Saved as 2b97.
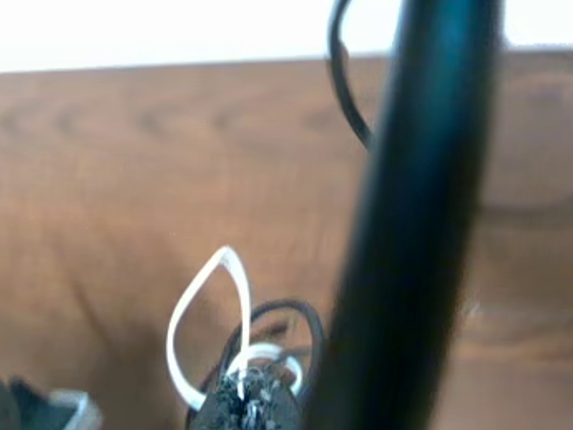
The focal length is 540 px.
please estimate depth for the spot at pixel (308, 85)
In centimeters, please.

roughly 62.5cm

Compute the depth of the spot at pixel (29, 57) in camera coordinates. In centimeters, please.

roughly 69.9cm

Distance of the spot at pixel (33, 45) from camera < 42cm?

no

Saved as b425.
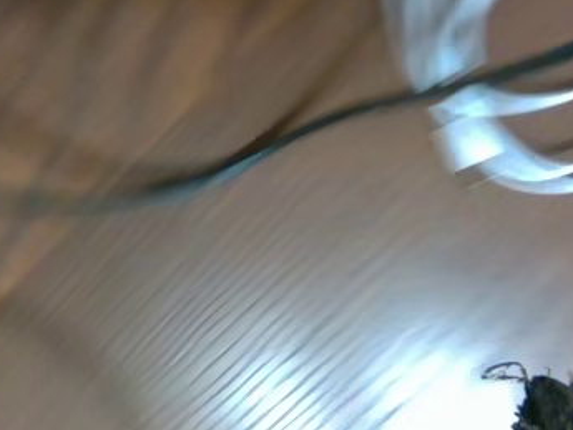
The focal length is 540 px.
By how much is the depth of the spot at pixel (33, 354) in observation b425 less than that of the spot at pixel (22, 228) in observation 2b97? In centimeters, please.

37.0cm

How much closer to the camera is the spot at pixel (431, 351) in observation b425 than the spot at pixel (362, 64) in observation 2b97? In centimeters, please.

41.1cm

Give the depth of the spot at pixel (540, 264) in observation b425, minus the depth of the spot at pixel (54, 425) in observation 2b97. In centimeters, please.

-14.0cm

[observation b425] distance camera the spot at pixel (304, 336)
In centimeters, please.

roughly 21.3cm

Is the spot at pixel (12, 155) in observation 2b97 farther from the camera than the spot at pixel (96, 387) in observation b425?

yes

